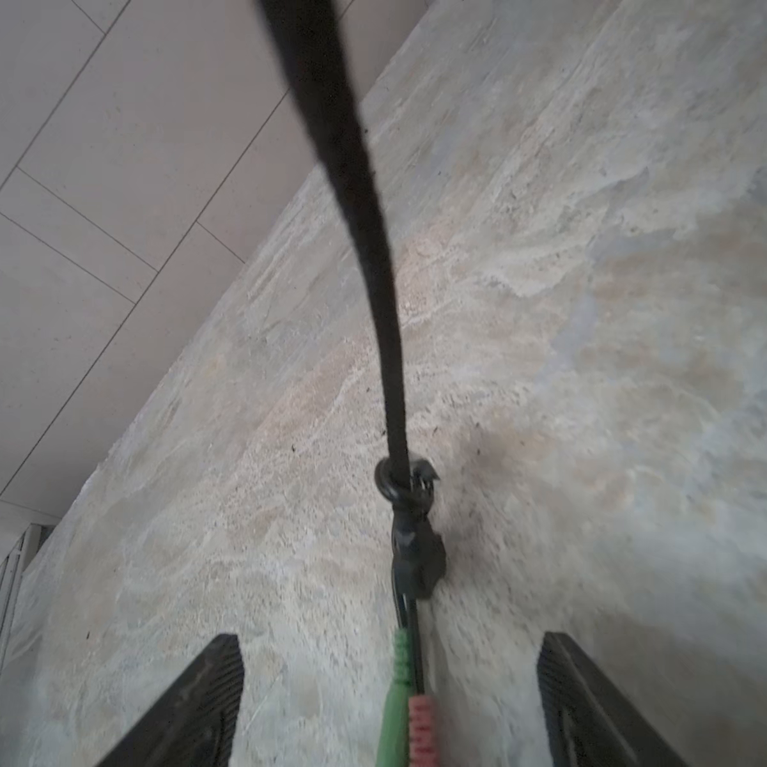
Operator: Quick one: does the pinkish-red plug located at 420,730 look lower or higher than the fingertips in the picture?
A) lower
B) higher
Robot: A) lower
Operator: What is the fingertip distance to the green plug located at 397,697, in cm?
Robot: 2.9 cm
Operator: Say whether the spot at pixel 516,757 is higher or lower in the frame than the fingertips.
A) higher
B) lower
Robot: B) lower
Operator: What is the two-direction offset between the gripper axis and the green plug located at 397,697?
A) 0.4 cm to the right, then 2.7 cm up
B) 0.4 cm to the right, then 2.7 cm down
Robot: B) 0.4 cm to the right, then 2.7 cm down
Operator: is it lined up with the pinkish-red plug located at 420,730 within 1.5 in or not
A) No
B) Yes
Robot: B) Yes
